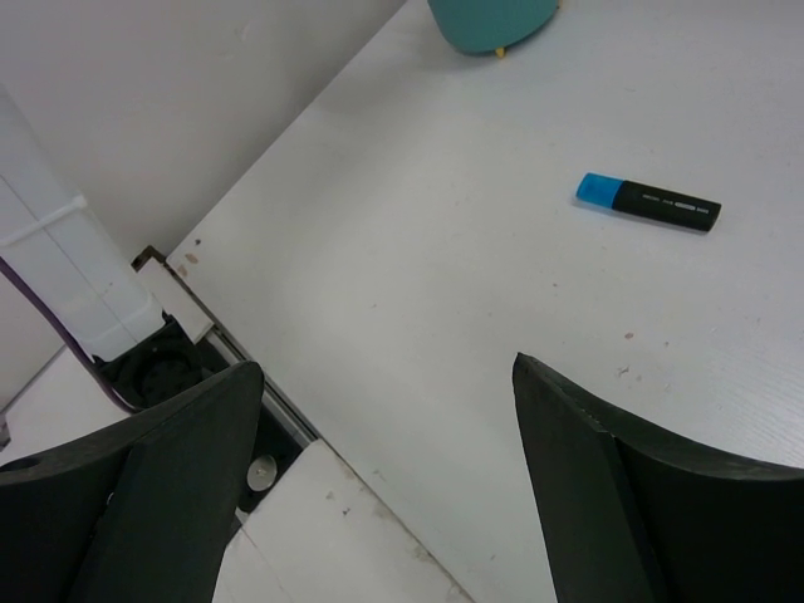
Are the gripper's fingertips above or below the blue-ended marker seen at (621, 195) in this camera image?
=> The gripper's fingertips appear below the blue-ended marker seen at (621, 195) in the camera image.
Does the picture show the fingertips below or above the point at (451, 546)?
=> In the picture, the fingertips are above the point at (451, 546).
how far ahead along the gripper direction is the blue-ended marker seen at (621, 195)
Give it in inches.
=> Approx. 9.3 inches.
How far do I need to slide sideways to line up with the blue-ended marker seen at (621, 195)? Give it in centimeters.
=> From here, 17.9 centimeters to the right.
